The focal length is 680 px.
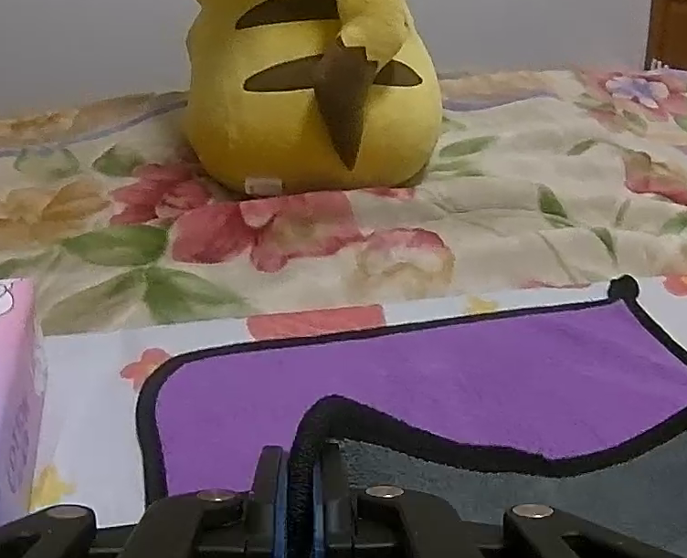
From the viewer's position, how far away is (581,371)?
335 mm

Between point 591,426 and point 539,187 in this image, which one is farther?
point 539,187

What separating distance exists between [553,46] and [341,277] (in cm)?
151.1

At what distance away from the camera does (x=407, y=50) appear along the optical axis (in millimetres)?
580

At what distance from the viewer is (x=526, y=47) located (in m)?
1.693

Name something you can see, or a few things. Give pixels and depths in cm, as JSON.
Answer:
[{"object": "yellow plush toy", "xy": [308, 19], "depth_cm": 52.7}, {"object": "floral bedspread", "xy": [527, 184], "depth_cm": 61.7}]

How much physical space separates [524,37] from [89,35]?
1.088m

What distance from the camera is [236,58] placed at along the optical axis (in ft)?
1.777

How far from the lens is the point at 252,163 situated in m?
0.553

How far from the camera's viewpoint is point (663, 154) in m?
0.746

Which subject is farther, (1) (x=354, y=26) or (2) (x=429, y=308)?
(1) (x=354, y=26)

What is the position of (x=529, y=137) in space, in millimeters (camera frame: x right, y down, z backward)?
(211, -160, -739)

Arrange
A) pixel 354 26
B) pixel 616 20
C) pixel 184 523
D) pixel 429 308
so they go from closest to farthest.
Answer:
1. pixel 184 523
2. pixel 429 308
3. pixel 354 26
4. pixel 616 20

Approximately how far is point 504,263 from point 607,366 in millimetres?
161

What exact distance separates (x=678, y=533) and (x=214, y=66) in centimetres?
50.4

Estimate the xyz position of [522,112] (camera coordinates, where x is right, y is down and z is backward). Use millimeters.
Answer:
(222, -206, -806)

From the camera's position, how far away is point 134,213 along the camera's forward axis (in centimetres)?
56.0

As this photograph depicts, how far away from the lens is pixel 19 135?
0.705 metres
